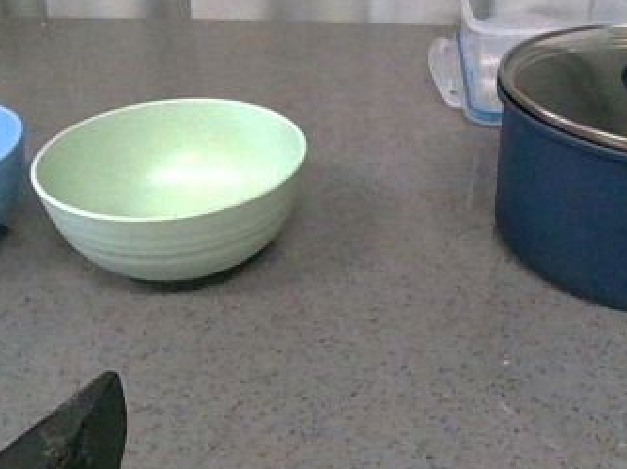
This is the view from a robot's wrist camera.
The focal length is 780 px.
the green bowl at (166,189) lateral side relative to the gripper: left
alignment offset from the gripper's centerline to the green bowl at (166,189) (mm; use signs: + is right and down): [-124, 140]
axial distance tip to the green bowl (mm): 321
